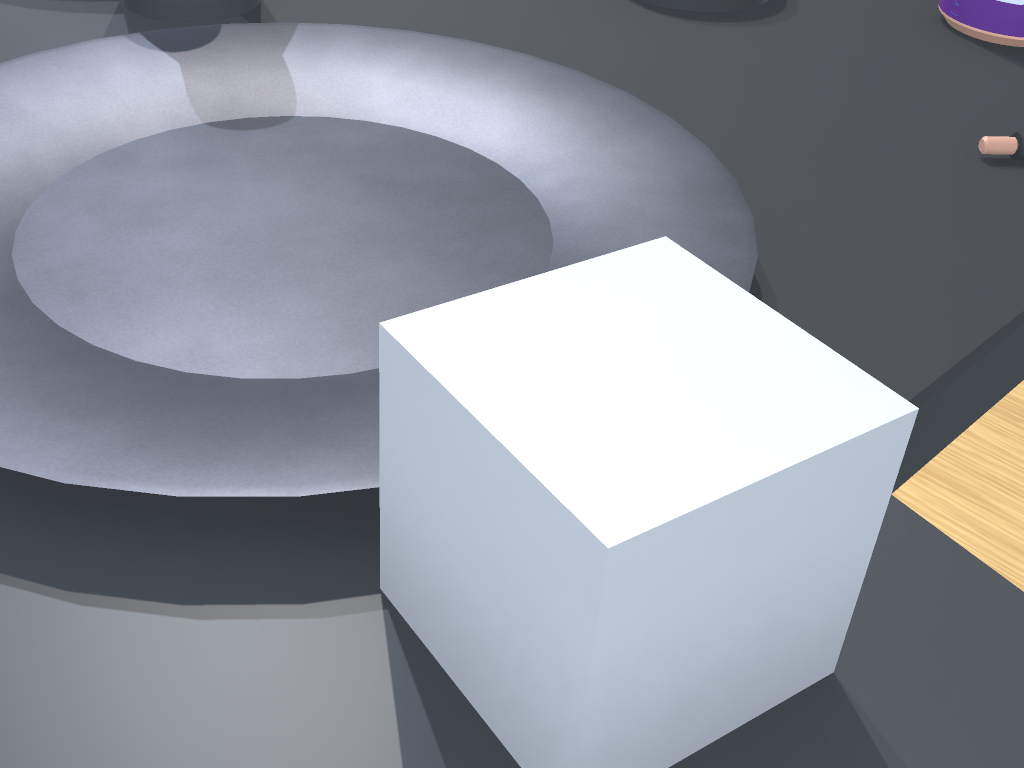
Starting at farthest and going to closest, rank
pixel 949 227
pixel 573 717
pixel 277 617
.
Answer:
1. pixel 949 227
2. pixel 277 617
3. pixel 573 717

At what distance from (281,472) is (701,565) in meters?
0.09

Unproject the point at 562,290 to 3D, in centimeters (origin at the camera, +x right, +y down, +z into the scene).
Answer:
(0.8, -1.5, 19.5)

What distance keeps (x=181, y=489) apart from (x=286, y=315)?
0.07 m

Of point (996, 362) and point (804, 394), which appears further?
point (996, 362)

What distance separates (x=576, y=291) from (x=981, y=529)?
107.3 cm

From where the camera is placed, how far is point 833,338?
29.4 centimetres

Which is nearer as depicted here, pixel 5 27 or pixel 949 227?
pixel 949 227

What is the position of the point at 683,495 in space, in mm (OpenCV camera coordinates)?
(22, 14, 157)

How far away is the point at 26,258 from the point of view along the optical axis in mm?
293

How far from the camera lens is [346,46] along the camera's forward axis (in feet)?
1.28

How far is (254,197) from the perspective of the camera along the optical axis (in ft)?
1.06

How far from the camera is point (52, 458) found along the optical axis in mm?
219

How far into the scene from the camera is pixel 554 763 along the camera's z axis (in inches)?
7.02

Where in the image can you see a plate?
(293,233)

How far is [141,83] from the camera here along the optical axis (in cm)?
36.4

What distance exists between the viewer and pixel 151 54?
0.38m
